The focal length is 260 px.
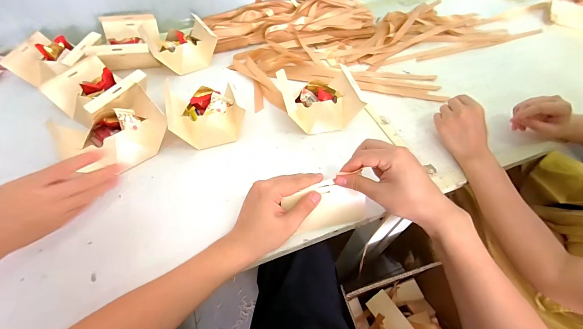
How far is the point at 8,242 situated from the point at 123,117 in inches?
9.39

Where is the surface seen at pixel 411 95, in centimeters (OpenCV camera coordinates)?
(28.6, -16.4, 62.2)

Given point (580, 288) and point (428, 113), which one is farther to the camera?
point (428, 113)

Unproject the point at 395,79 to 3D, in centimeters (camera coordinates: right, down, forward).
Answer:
(25.9, -21.0, 64.7)

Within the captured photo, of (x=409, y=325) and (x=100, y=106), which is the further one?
(x=409, y=325)

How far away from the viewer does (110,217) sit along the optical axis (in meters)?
0.407

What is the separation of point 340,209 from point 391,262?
857mm

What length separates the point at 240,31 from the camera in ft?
2.375

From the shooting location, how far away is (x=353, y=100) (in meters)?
0.514

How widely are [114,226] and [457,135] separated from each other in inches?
23.28

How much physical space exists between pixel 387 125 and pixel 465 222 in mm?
267

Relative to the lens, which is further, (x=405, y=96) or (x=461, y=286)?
(x=405, y=96)

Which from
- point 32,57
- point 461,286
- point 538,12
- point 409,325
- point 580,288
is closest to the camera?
point 461,286

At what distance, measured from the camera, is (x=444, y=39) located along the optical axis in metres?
0.735

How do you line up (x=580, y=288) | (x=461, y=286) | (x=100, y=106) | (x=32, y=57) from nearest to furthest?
1. (x=461, y=286)
2. (x=580, y=288)
3. (x=100, y=106)
4. (x=32, y=57)

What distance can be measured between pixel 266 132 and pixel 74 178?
309 mm

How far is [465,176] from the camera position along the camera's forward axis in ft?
1.554

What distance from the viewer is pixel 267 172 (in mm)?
474

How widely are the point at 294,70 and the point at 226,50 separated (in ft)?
0.620

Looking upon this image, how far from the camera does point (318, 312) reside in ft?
1.616

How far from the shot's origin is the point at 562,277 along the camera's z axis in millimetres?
371

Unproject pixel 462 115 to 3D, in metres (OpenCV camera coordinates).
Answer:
(0.294, -0.084, 0.449)

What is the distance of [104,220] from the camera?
1.325ft
